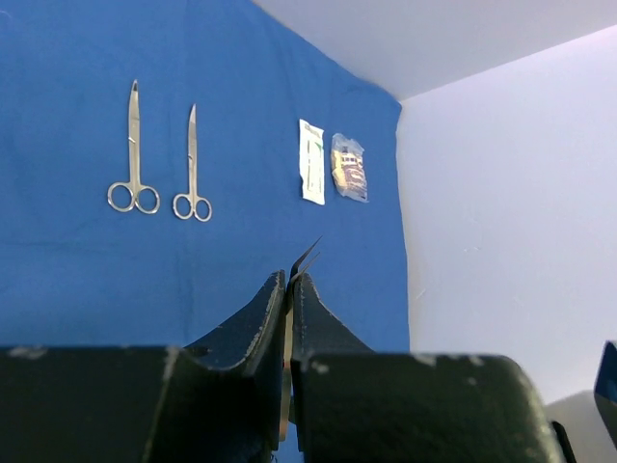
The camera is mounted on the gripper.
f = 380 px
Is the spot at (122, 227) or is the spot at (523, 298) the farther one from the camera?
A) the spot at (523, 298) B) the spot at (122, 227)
A

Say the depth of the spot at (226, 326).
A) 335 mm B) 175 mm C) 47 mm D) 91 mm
D

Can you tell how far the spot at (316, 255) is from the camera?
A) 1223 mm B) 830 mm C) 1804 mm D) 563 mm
D

